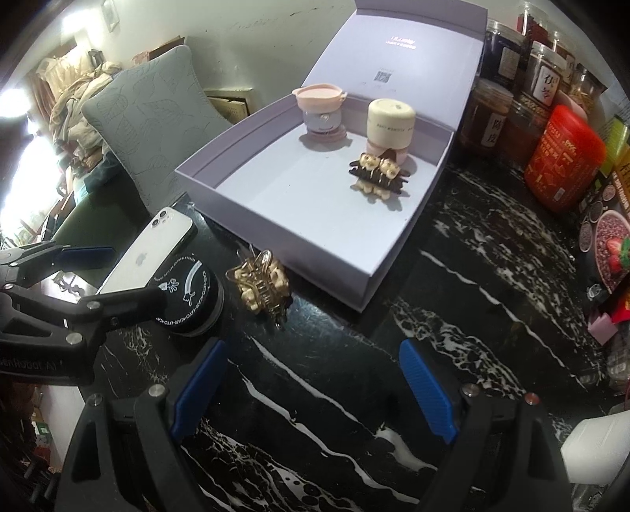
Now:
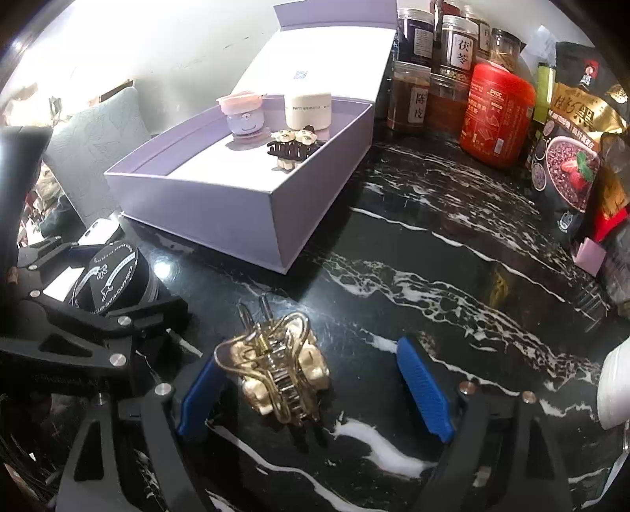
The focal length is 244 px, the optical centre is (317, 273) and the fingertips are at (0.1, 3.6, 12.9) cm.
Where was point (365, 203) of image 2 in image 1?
[432, 246]
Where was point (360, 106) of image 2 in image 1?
[442, 132]
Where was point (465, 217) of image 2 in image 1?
[510, 273]
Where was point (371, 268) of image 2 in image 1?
[425, 317]
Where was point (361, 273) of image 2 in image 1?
[418, 320]
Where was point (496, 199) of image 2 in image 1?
[542, 252]
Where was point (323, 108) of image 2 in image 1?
[407, 131]
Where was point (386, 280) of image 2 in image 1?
[434, 329]
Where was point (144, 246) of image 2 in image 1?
[223, 250]
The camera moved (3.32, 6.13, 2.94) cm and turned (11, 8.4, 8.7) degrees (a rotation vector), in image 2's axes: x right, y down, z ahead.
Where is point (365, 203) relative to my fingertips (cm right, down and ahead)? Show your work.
In image 1: (432, 246)
Lens distortion: small
Corrected for the turn = (432, 246) rotated by (-11, -8.4, -8.7) degrees = (389, 280)
Parallax in y = 280 − 203 = 77 px
Pixels from centre = 280 − 273 = 7 px
Depth = (focal length × move down − pixels from centre × move ahead) / parallax = (244 × 6.13 − 7 × 2.94) / 77 = (1495.72 − 20.58) / 77 = 1475.14 / 77 = 19.2 cm
Right of the camera ≈ 4.0 cm
Down from the camera ≈ -5.8 cm
Offset = (right, down, depth) − fingertips = (4.0, -5.8, 19.2) − (0.1, 3.6, 12.9) = (3.9, -9.4, 6.3) cm
Would the fingertips close on that exact spot? no
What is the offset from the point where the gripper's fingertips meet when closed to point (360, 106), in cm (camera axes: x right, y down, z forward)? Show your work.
In image 1: (442, 132)
Lens distortion: large, but it mostly cancels out here
Corrected for the turn = (442, 132) rotated by (-11, -8.4, -8.7) degrees = (375, 182)
Parallax in y = 182 − 106 = 76 px
Pixels from centre = 182 − 273 = -91 px
Depth = (focal length × move down − pixels from centre × move ahead) / parallax = (244 × 6.13 − (-91) × 2.94) / 76 = (1495.72 − (-267.54)) / 76 = 1763.26 / 76 = 23.2 cm
Right of the camera ≈ 5.1 cm
Down from the camera ≈ -19.3 cm
Offset = (right, down, depth) − fingertips = (5.1, -19.3, 23.2) − (0.1, 3.6, 12.9) = (5.0, -22.9, 10.3) cm
Would the fingertips close on that exact spot? no
